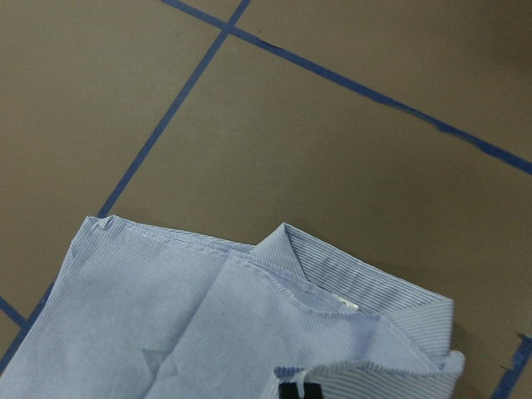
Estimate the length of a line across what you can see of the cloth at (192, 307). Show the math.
Actual span ≈ 38.2 cm
Endpoints: (45, 306), (451, 310)
Span in pixels = √((451 − 45)² + (310 − 306)²) = 406 px
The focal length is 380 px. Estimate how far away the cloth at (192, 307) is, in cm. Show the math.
Distance from the camera = focal length × actual span ÷ span in pixels = 380 × 38.2 ÷ 406 = 35.8 cm
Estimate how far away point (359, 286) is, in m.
0.327
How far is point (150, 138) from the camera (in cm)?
42.3
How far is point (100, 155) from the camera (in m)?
0.431
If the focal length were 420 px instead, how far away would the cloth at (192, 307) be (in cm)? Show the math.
Distance from the camera = focal length × actual span ÷ span in pixels = 420 × 38.2 ÷ 406 = 39.5 cm
